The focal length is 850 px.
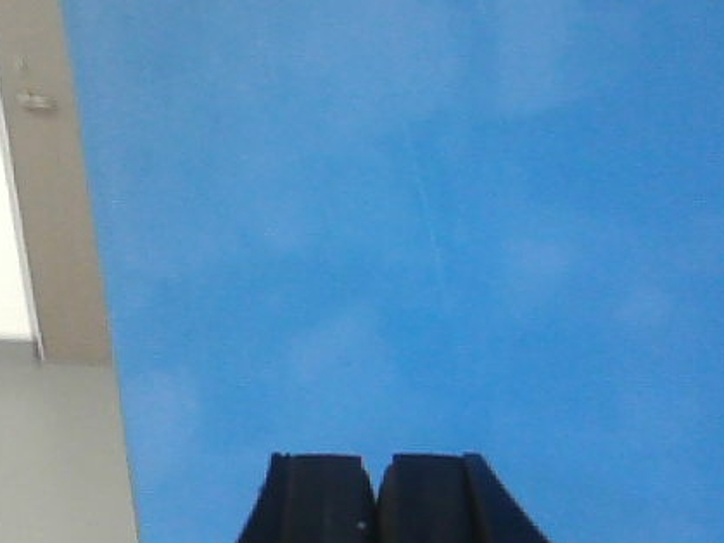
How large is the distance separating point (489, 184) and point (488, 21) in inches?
2.06

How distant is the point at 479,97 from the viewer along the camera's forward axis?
0.269 meters

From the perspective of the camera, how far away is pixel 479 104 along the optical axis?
0.881 feet

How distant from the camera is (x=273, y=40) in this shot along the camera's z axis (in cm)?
28.0

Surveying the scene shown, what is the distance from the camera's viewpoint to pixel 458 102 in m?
0.270

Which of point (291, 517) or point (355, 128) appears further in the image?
point (355, 128)

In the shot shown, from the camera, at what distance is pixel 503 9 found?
270mm

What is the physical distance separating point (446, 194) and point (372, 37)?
0.057 m

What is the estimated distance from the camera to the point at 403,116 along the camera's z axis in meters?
0.271

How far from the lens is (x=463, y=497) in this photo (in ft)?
0.334

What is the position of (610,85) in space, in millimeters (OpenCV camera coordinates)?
(76, -57, 262)

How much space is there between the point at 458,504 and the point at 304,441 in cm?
18.5

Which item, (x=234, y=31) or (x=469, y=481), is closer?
(x=469, y=481)

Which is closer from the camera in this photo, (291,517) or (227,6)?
(291,517)

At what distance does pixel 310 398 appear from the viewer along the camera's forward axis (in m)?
0.276

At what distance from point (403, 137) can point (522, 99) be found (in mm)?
39

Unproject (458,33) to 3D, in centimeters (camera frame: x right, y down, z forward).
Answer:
(3.1, -7.6, 27.2)

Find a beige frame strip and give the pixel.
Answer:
[47,128]
